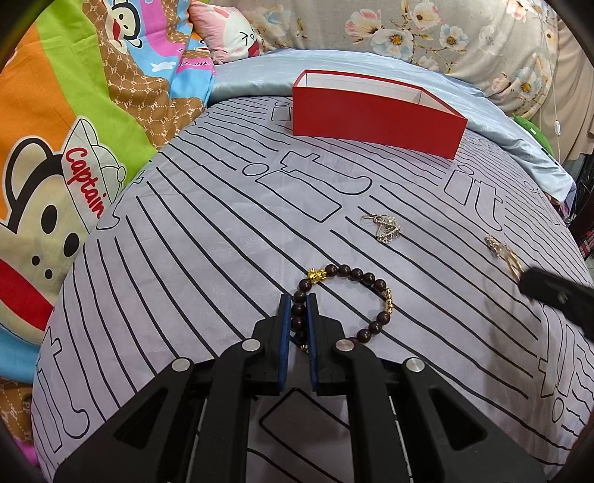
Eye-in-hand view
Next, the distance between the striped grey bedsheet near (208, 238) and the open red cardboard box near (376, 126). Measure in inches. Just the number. 8.8
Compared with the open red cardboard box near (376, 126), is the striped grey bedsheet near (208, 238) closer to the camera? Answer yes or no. Yes.
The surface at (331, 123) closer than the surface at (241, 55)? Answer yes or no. Yes.
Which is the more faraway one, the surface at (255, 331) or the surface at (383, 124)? surface at (383, 124)
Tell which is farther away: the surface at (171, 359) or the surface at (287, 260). surface at (287, 260)
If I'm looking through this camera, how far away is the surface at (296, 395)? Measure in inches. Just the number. 3.7
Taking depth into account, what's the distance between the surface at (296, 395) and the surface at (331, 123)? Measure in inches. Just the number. 10.5
